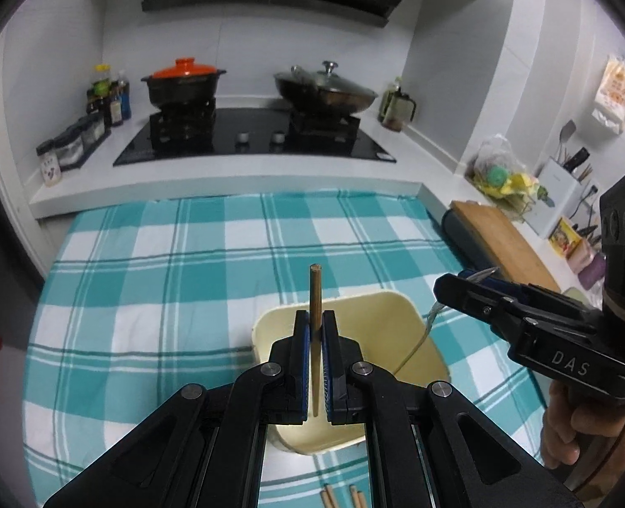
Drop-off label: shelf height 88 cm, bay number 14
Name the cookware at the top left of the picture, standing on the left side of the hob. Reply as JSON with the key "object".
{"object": "pot"}

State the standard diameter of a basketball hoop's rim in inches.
18 inches

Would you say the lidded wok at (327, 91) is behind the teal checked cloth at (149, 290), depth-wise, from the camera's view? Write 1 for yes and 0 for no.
1

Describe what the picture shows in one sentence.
A gripper holds a thin wooden stick over a cream container on a checked cloth, with a kitchen counter and hob behind and another hand-held gripper on the right.

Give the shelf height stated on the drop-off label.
88 cm

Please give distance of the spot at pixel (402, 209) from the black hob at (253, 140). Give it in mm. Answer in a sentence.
It's about 419mm.

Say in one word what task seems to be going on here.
Sorting

